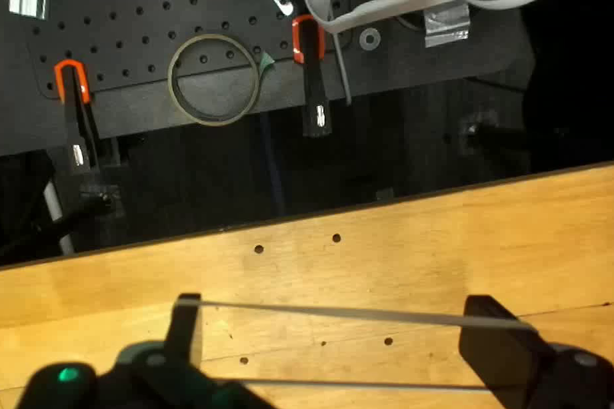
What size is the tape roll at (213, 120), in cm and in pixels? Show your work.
Actual span ≈ 9.7 cm
Edge pixels: (180, 46), (246, 112)
Span in the image = √((246 - 180)² + (112 - 46)²) = 93 px
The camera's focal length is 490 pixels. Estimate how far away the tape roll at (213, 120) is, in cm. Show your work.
Distance from the camera = focal length · actual span / span in the image = 490 · 9.7 / 93 = 51.1 cm
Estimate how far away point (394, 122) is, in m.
1.537
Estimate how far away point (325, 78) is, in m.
0.507
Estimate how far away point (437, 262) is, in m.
0.543
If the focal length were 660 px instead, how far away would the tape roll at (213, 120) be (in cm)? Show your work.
Distance from the camera = focal length · actual span / span in the image = 660 · 9.7 / 93 = 68.8 cm
